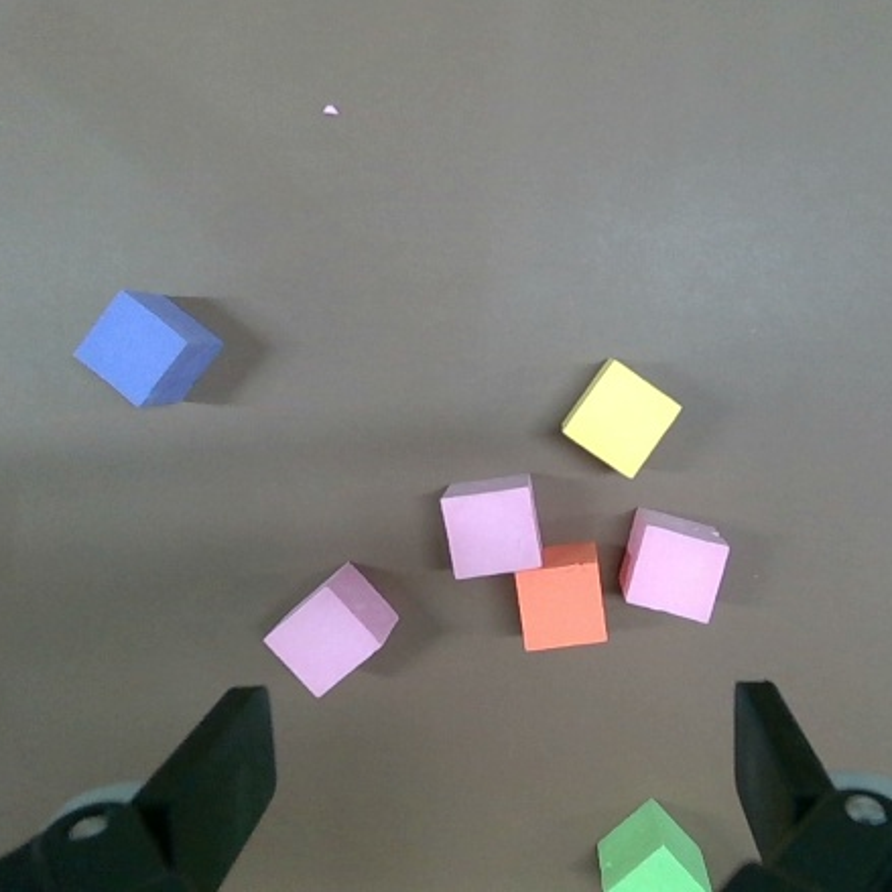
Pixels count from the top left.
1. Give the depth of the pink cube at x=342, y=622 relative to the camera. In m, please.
approx. 0.563 m
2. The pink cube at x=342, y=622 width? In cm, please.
approx. 8.2 cm
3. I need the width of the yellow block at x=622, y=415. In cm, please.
approx. 6.1 cm
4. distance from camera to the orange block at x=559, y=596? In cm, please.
approx. 55.9 cm
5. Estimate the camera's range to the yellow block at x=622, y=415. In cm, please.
approx. 54.8 cm
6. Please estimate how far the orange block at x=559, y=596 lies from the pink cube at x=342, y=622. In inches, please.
approx. 6.2 in
